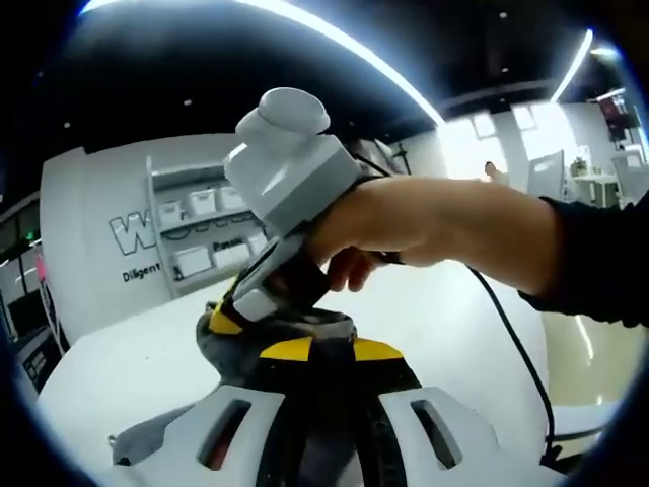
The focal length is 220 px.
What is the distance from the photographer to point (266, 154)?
12.2 cm

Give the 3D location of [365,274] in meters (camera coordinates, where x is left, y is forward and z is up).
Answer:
(-0.036, 0.203, -0.031)

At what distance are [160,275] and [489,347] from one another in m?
2.982

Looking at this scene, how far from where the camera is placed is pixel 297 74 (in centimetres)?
248.9

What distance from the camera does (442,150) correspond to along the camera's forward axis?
469.1cm

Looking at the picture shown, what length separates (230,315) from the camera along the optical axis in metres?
0.148

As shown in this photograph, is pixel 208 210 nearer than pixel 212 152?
Yes

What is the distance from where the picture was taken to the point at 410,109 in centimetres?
410.1

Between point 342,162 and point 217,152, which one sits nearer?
point 342,162

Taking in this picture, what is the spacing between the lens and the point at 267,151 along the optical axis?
12.1 centimetres

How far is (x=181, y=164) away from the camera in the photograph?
249.0cm

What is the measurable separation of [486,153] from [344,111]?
11.823 ft

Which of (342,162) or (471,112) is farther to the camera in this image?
(471,112)

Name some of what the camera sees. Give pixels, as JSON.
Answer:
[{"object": "white table", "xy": [122, 366]}, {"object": "white wall panel", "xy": [96, 253]}, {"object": "black cable", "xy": [517, 345]}, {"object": "grey towel", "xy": [291, 332]}]

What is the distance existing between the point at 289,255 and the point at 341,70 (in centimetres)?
365.5

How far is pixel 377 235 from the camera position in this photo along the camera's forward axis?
0.132m

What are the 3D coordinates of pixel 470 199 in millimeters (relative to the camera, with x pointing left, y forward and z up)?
(-87, 110, 27)

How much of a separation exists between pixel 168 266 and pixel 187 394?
97.45 inches
